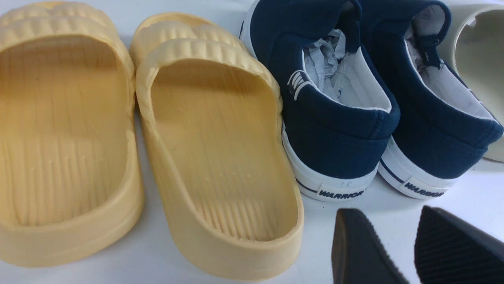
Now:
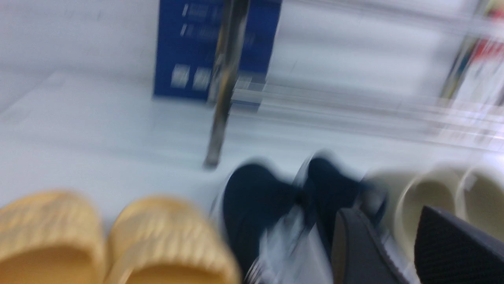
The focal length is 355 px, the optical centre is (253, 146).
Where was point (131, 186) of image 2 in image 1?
[148, 7]
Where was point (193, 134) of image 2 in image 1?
out of view
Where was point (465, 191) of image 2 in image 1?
out of view
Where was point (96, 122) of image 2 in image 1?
out of view
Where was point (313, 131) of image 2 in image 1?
out of view
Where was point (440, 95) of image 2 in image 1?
out of view
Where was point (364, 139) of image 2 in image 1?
out of view
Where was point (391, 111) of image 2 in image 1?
out of view
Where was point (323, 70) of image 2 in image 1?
out of view
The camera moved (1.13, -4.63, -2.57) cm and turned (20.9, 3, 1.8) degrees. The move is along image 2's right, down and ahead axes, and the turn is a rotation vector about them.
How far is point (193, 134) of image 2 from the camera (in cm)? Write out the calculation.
Same point in image 1: out of view, so can't triangulate
Estimated depth ≈ 55.6 cm
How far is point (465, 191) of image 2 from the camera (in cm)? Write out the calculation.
Same point in image 1: out of view, so can't triangulate
Estimated depth ≈ 49.0 cm
